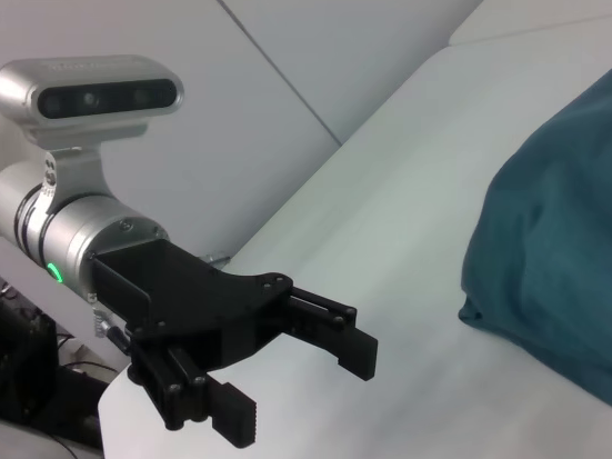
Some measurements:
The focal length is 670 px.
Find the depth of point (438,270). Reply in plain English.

Point (438,270) sits 0.484 m from the camera.

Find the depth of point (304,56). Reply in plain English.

Point (304,56) sits 0.848 m from the camera.

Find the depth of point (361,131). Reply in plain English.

Point (361,131) sits 0.836 m from the camera.

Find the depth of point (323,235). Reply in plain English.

Point (323,235) sits 0.685 m from the camera.

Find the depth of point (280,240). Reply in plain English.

Point (280,240) sits 0.761 m from the camera.

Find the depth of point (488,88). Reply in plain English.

Point (488,88) sits 0.657 m from the camera.

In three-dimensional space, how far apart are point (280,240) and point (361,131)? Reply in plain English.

Point (280,240) and point (361,131) are 0.182 m apart.

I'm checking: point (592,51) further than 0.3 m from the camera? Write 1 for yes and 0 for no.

1

